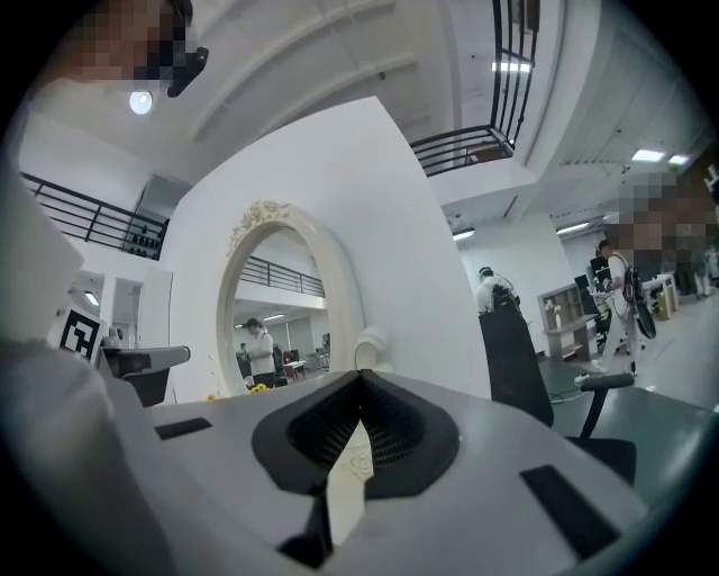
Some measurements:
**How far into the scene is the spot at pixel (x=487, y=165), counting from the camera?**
1567 millimeters

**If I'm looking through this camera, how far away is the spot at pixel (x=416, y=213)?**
321 millimeters

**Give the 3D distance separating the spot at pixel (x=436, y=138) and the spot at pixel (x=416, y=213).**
2848 millimeters

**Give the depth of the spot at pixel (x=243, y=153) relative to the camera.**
776 millimeters

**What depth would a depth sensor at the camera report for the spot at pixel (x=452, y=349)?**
259 millimeters

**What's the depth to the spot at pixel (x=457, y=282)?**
275 millimeters

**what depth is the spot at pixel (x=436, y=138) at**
1951 millimeters

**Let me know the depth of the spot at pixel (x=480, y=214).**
2204 millimeters

